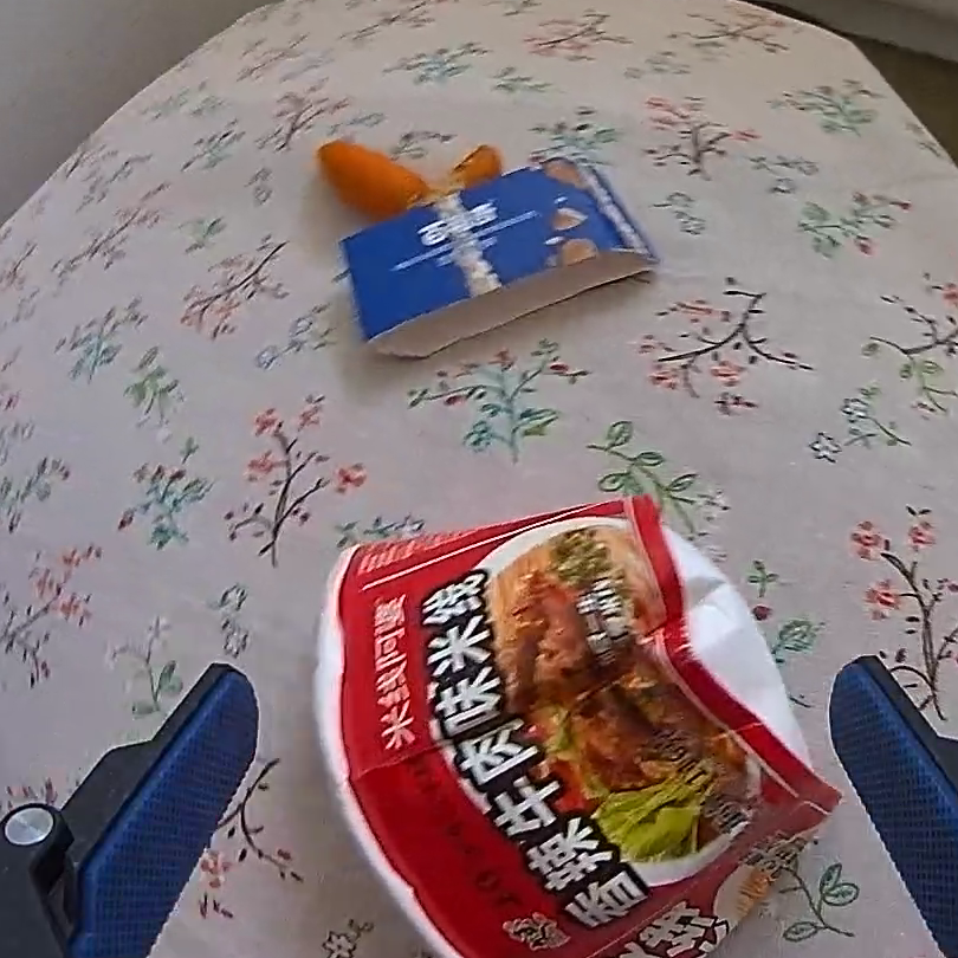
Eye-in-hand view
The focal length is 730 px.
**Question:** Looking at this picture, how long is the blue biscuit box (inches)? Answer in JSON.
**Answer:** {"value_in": 4.0}

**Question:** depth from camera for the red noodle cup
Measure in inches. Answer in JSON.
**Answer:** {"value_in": 5.2}

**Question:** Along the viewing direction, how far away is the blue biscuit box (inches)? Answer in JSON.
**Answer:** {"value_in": 9.6}

